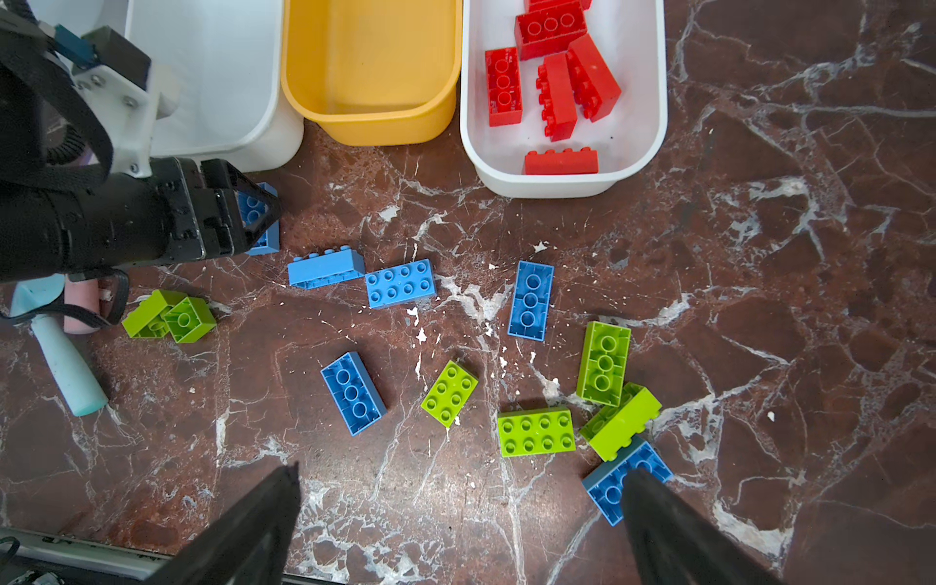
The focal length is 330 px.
Query: Starting a slow downward pan at the top of the picture, which would a viewer see before the other: the loose blue legos at pixel (532, 299) or the red legos at pixel (553, 92)?
Result: the red legos
Query: From the camera's view, which way, left or right, would the red legos at pixel (553, 92) need to slide to meet the gripper?
Result: left
